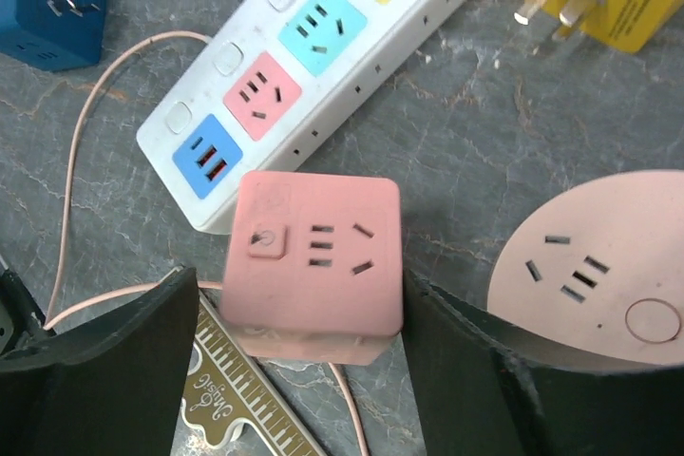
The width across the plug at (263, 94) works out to 0.03 m.
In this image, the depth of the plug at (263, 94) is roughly 0.20 m.
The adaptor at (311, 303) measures 0.06 m across.
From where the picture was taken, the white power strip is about 0.19 m away.
